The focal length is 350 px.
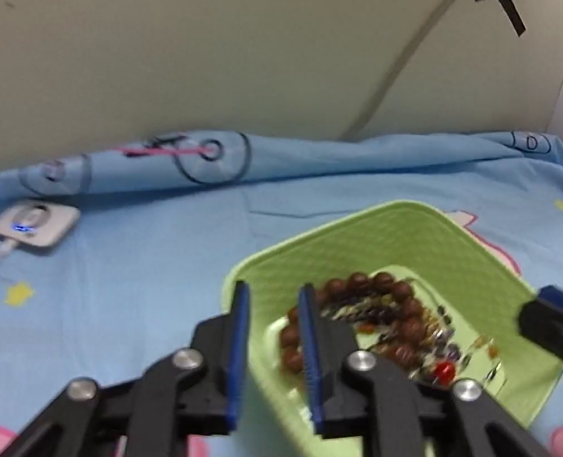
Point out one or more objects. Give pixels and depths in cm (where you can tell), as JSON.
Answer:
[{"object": "blue bedsheet", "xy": [99, 297], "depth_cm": 23.0}, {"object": "brown wooden bead bracelet", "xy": [385, 303]}, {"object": "green basket", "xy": [380, 241], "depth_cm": 25.0}]

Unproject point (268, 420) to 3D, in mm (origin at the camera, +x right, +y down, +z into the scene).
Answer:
(-7, 111, 177)

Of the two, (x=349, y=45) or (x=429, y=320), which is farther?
(x=349, y=45)

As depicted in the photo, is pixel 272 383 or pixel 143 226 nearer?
pixel 272 383

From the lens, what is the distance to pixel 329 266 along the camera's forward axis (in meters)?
0.235

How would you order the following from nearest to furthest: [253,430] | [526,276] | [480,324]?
[253,430], [480,324], [526,276]

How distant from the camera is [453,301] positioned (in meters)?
0.232

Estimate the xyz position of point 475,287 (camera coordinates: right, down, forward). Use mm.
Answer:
(139, 43, 217)

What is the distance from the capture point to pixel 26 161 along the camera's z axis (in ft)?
0.903

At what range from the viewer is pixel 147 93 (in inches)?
10.84

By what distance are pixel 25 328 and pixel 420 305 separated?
0.279m

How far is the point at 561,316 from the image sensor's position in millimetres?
107

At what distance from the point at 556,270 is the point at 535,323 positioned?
8.37 inches

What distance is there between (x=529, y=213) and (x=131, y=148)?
0.424 m

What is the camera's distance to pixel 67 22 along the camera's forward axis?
0.207 metres

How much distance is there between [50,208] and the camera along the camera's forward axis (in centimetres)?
28.3

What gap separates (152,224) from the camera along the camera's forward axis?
0.939ft

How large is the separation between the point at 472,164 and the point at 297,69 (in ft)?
0.772
